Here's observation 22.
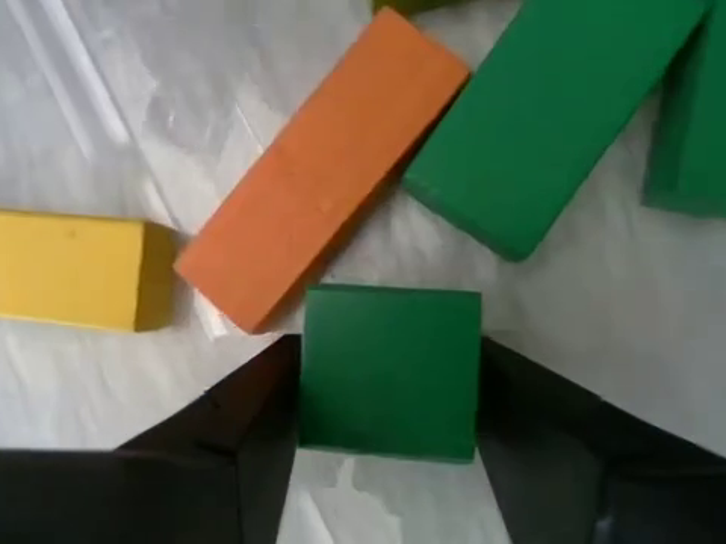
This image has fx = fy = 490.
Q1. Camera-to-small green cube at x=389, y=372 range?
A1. 0.086 meters.

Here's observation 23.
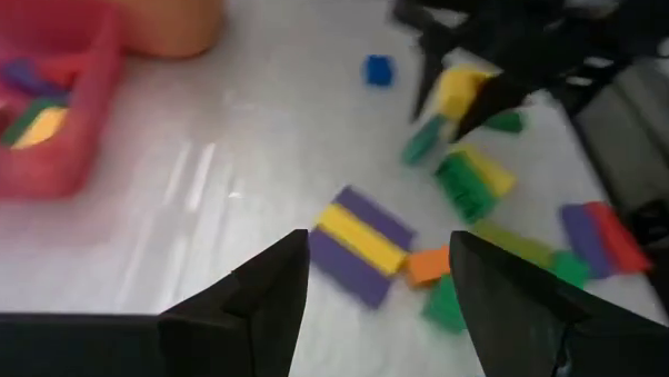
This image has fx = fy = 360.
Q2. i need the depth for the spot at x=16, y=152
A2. 0.223 meters.

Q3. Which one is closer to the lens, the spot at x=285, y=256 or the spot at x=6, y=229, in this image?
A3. The spot at x=285, y=256.

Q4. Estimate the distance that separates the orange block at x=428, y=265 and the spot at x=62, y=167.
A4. 0.282 meters.

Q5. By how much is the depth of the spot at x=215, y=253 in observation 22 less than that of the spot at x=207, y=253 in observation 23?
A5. 0.174 meters.

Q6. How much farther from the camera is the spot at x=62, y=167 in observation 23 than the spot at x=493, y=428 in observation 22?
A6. 0.164 meters.

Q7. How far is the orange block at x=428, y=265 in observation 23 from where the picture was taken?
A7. 0.292 meters.

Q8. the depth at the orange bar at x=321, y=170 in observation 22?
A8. 0.101 meters.

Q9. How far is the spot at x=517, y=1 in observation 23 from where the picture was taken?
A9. 0.260 meters.

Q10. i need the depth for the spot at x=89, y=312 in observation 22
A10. 0.103 meters.

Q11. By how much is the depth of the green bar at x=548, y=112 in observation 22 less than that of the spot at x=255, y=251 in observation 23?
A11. 0.186 meters.

